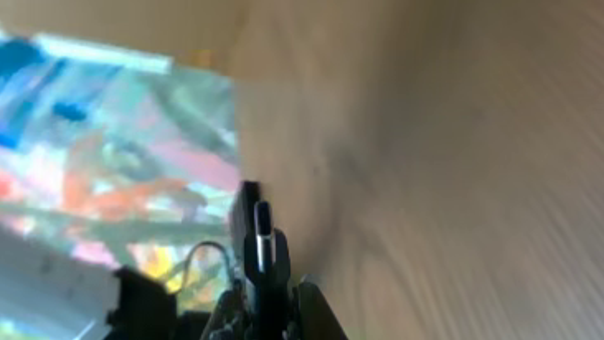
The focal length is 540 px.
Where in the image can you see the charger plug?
[263,241]

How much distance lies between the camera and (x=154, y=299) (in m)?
0.467

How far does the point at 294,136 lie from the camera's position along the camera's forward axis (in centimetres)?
54.2

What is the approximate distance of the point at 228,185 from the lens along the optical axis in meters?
1.143

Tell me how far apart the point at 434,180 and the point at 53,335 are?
31.0 centimetres

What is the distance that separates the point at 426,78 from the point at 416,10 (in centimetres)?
5.2

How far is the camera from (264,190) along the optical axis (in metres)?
0.617

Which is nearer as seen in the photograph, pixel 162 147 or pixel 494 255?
pixel 494 255

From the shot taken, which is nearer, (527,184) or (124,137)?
(527,184)

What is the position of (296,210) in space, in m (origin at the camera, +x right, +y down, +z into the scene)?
(-0.007, 0.037, 0.509)

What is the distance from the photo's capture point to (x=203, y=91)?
3.189 feet

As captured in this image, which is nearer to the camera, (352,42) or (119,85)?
(352,42)

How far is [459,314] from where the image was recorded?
0.273 metres

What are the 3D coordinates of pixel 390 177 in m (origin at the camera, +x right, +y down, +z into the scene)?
(0.056, 0.004, 0.352)

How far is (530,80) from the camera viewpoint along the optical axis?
24.5 cm

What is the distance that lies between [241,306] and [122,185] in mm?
1074

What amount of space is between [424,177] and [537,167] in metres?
0.084

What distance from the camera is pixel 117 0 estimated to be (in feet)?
2.676
